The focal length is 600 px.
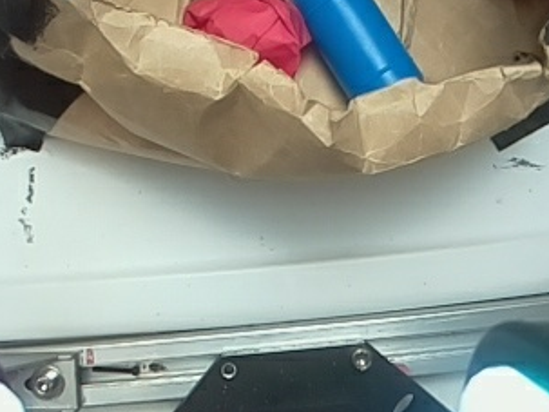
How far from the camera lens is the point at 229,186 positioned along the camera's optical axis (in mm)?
288

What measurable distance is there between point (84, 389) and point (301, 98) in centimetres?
19.0

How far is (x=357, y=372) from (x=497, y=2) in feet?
0.621

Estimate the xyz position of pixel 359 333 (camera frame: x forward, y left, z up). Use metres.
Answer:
(0.291, -0.040, -0.060)

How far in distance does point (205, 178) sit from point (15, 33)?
12.5 centimetres

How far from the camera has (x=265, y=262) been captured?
0.947 feet

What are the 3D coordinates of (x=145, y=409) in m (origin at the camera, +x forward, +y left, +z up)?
(0.285, 0.061, -0.097)

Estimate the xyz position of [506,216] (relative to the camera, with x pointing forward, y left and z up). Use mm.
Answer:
(296, -112, -5)

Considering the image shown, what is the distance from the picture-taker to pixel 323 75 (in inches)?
11.21

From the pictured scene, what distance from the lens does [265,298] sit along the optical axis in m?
0.289

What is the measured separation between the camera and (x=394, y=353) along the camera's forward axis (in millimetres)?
292

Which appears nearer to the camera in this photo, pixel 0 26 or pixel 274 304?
pixel 0 26

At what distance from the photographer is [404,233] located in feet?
0.961

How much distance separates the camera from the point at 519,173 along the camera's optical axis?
0.297m

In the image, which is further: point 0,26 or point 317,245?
point 317,245

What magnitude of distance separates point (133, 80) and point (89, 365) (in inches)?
6.42

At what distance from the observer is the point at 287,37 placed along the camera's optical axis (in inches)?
9.50

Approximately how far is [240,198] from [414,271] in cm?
9.0

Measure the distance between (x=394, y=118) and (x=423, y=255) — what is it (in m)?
0.130

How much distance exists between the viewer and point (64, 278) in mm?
283

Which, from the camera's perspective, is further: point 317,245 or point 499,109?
point 317,245
